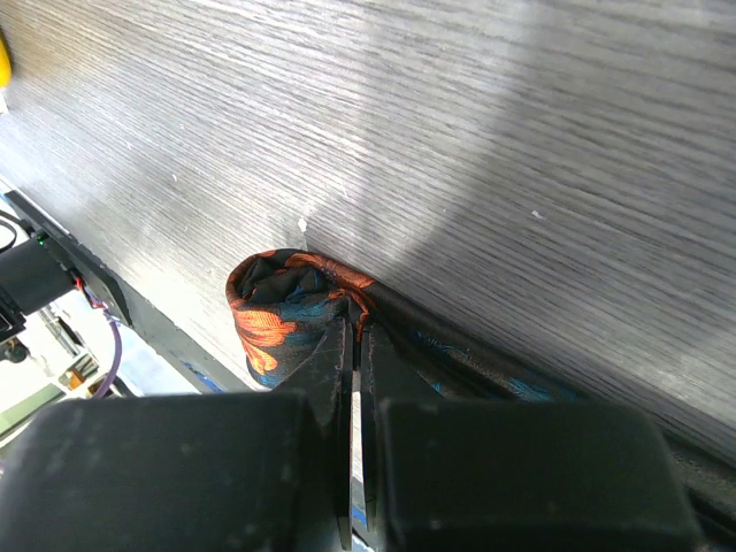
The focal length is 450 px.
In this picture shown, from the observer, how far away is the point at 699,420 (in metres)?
0.10

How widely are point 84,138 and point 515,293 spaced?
24.5 centimetres

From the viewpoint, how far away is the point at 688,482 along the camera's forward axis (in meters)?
0.10

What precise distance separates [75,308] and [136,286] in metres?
0.31

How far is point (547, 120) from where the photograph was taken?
3.18 inches

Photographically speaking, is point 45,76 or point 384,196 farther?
point 45,76

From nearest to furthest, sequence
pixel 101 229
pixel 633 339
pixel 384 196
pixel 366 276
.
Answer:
pixel 633 339
pixel 384 196
pixel 366 276
pixel 101 229

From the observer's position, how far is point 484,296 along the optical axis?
0.382 ft

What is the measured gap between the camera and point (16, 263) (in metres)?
0.41

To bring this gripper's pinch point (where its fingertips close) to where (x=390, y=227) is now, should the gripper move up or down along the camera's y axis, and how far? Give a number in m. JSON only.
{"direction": "up", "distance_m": 0.031}

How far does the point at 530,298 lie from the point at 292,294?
0.08 meters

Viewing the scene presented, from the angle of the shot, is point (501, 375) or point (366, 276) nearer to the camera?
point (501, 375)

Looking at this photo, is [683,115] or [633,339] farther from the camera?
[633,339]

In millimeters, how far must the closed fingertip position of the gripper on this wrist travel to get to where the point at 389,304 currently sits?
16

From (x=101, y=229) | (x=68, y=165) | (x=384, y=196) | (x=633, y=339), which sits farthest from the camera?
(x=101, y=229)

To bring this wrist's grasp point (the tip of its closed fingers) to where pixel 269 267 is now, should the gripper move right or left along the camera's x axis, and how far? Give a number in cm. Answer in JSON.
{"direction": "left", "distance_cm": 3.2}

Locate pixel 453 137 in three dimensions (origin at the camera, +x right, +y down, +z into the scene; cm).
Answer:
(1.8, -2.9, 9.6)

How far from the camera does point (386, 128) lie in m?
0.11

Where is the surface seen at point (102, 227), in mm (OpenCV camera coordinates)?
(-192, -35, 322)

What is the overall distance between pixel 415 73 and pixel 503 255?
45 millimetres

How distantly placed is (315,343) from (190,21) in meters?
0.10

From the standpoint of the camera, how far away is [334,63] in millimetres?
105

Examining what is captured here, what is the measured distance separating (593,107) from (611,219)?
0.069 ft

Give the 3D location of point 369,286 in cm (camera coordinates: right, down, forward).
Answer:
(0.0, 0.4, 14.2)

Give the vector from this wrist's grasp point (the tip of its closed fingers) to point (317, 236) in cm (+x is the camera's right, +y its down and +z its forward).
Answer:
(-1.4, -3.1, 0.1)

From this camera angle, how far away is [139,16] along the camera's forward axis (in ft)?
0.47

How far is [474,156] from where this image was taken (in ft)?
0.31
